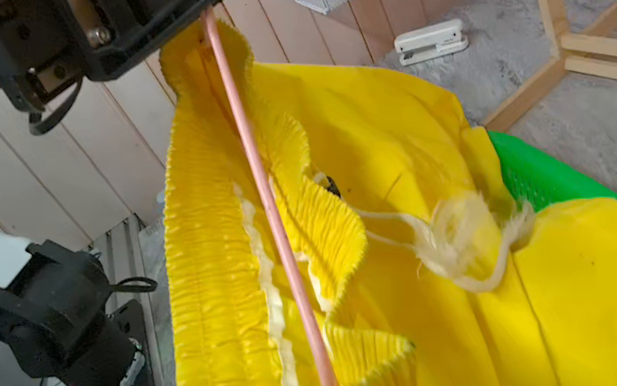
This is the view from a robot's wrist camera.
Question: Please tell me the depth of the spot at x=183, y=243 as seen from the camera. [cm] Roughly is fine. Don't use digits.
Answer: Twenty-four centimetres

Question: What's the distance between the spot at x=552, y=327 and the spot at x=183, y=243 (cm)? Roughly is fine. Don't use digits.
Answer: Seventeen centimetres

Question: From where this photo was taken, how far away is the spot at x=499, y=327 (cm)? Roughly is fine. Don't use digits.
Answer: Twenty-three centimetres

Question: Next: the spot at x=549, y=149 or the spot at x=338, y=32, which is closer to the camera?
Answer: The spot at x=549, y=149

